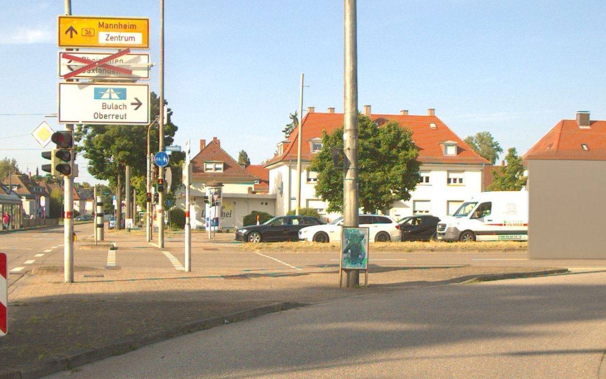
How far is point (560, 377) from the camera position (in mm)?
7579

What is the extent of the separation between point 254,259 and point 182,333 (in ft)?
50.8

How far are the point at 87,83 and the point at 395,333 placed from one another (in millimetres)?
9064

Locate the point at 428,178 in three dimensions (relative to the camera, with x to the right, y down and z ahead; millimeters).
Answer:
(12320, -976, 74432)

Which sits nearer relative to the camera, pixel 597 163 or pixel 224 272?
pixel 224 272

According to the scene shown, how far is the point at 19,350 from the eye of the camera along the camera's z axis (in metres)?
7.15

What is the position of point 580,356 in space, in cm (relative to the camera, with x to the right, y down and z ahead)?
(325, 187, 888)

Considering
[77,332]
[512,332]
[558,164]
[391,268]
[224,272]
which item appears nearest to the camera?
[77,332]

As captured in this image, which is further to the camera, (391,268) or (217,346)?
(391,268)

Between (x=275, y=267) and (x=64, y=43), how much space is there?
362 inches

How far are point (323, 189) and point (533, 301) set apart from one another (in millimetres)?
43787

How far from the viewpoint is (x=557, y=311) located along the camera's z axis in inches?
513

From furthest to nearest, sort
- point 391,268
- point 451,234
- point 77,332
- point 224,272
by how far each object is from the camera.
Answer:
1. point 451,234
2. point 391,268
3. point 224,272
4. point 77,332

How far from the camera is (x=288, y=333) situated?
31.9 feet

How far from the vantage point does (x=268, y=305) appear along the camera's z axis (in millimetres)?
11708

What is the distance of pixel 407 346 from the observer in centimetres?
903

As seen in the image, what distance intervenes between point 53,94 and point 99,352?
926 cm

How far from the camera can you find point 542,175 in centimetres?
7940

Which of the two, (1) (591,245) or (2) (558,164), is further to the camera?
(2) (558,164)

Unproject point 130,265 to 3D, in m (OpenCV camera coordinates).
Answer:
(-5.17, 2.17, 22.03)

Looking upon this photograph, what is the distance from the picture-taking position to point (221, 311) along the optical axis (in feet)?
35.4

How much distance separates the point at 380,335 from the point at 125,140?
54.1 metres

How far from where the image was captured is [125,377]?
267 inches
